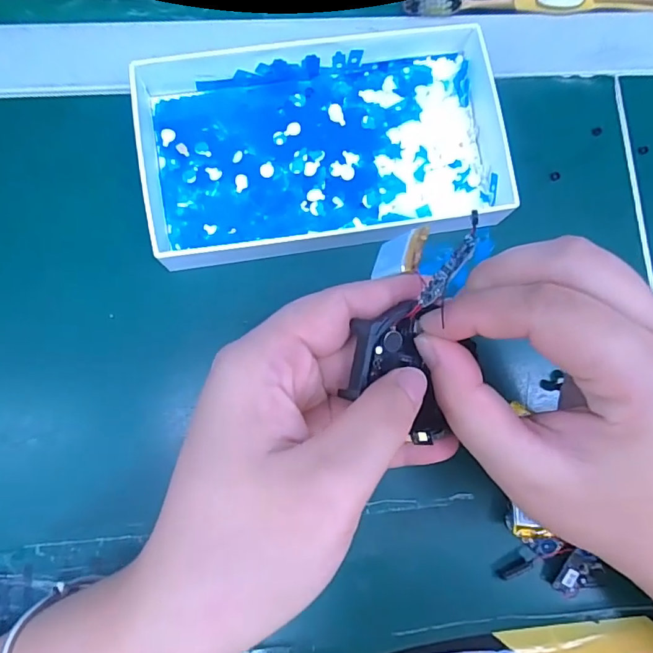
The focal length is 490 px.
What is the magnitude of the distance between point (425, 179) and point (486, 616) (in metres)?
0.218

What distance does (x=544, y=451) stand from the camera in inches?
6.03

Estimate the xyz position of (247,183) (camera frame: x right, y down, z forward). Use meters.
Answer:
(-0.041, -0.074, 0.252)

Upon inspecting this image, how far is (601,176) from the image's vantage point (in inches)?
10.72

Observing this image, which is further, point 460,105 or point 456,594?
point 460,105

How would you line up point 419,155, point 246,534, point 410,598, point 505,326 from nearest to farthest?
point 246,534
point 505,326
point 410,598
point 419,155

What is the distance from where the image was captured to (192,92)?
0.257 meters

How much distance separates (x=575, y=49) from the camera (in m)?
0.281

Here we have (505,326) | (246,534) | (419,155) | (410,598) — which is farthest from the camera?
(419,155)

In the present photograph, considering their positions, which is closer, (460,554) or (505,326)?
(505,326)

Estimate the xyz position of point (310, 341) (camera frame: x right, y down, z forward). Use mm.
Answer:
(-5, 5, 160)

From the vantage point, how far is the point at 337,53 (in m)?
0.252

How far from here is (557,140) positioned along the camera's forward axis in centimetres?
27.0

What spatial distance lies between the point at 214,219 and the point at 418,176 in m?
0.109

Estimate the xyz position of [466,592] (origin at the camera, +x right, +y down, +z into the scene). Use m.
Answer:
(0.068, 0.128, 0.234)

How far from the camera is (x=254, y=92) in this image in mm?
258

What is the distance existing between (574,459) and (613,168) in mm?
200

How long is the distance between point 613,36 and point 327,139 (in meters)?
0.184

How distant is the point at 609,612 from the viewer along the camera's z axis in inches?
8.89

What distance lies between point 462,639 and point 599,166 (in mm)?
257

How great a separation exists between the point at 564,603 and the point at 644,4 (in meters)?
0.336

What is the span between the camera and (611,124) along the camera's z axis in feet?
0.906
